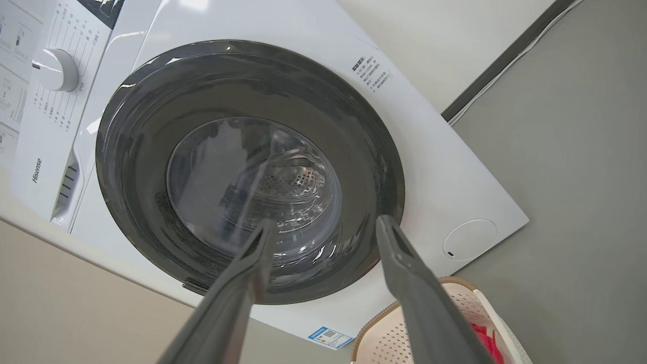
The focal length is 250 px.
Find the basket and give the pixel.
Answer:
(389, 336)

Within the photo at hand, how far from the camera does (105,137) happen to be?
309mm
